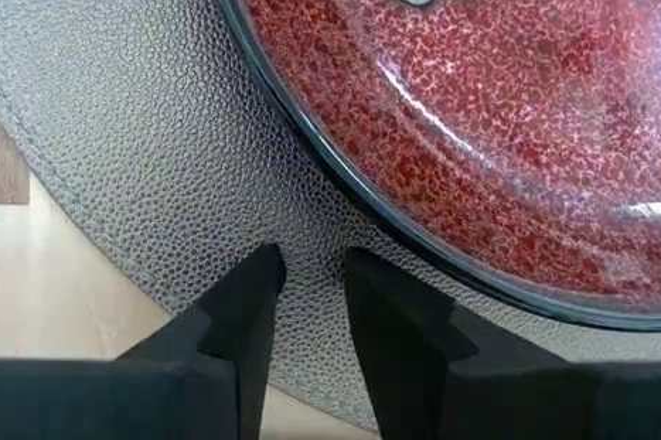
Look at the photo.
Tell me the sideways distance I'd have to cover to line up with the red speckled plate at <486, 60>. In centimetres, please. Positive means right. 4.3
How far is it, along the gripper's heading, from the fingertips to the red speckled plate at <486, 60>? In centimetres, please. 2.0
